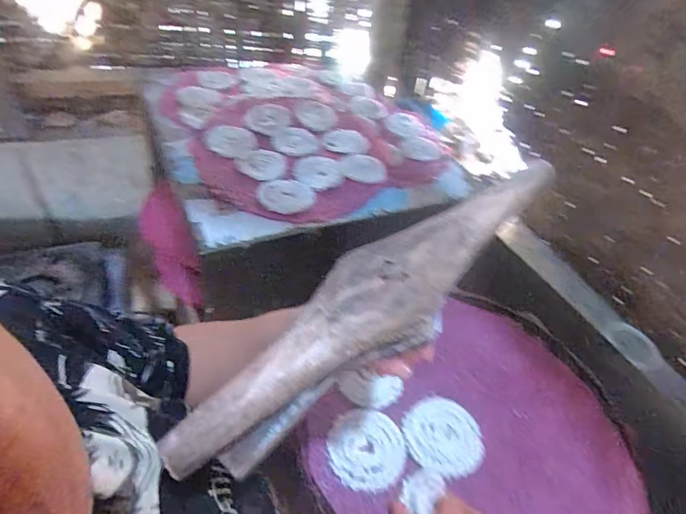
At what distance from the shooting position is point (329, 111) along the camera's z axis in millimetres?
871

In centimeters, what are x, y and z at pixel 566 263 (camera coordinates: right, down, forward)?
(46.1, 1.3, 86.6)

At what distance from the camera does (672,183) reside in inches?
26.78

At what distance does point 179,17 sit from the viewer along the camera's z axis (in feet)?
3.421

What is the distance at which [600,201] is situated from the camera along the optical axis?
81.0cm

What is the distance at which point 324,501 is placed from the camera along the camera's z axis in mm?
395

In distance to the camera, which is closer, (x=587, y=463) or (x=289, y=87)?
(x=587, y=463)

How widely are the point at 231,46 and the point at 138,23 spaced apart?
0.790 ft

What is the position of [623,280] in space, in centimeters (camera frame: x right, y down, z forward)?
(52.1, 4.4, 78.2)

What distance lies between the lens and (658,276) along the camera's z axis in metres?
0.727

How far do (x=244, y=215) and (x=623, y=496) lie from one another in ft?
1.879

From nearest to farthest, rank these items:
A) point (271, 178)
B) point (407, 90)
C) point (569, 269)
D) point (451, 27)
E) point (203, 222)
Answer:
1. point (203, 222)
2. point (271, 178)
3. point (569, 269)
4. point (451, 27)
5. point (407, 90)

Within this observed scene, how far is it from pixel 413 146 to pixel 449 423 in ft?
1.875

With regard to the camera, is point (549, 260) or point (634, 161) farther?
point (549, 260)

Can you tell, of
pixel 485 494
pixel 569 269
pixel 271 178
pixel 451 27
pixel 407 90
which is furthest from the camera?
pixel 407 90

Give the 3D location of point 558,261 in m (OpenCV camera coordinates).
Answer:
(0.451, 0.009, 0.879)

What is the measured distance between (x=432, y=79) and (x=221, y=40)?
61.8 cm

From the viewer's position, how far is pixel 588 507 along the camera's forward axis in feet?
1.415

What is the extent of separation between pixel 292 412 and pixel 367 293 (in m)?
0.082

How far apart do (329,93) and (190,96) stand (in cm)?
31.0

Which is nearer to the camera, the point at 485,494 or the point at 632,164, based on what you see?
the point at 485,494

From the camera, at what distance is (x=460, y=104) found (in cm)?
130.5

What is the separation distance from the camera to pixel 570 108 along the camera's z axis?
33.51 inches
